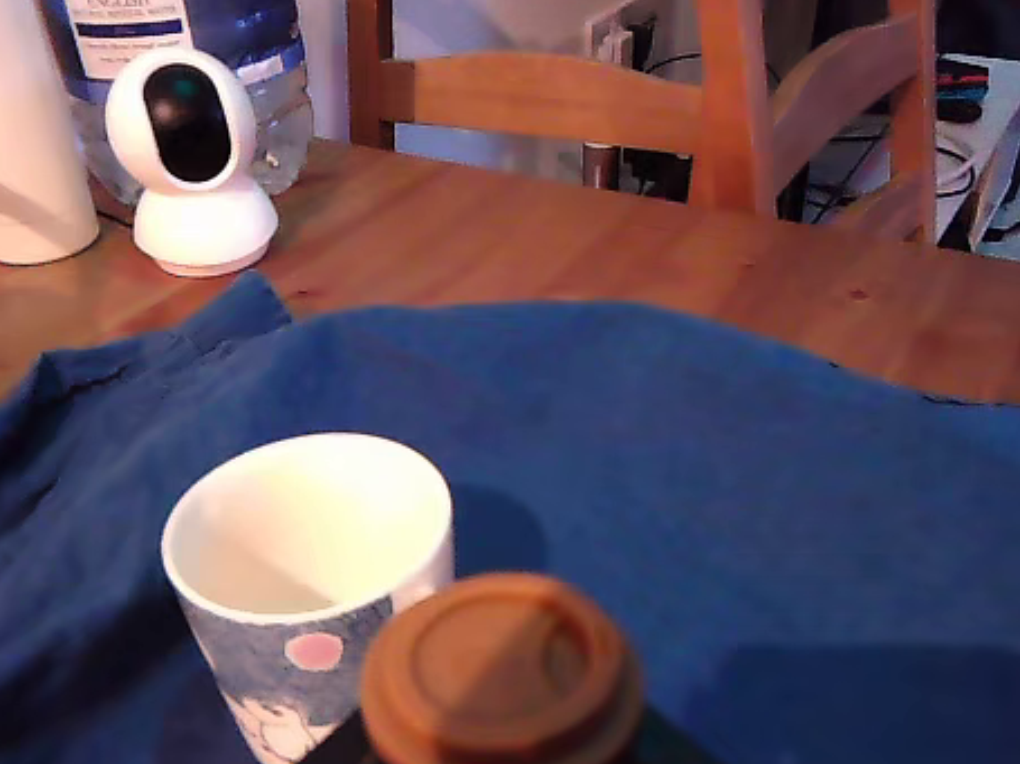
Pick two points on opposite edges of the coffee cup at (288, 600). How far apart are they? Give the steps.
Real size ≈ 7.6 cm
Opposite edges: (200, 645), (451, 520)
Apparent size = √((451 − 200)² + (645 − 520)²) = 280 px
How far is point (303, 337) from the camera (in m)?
0.42
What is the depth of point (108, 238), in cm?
63.2
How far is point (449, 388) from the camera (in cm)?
42.5
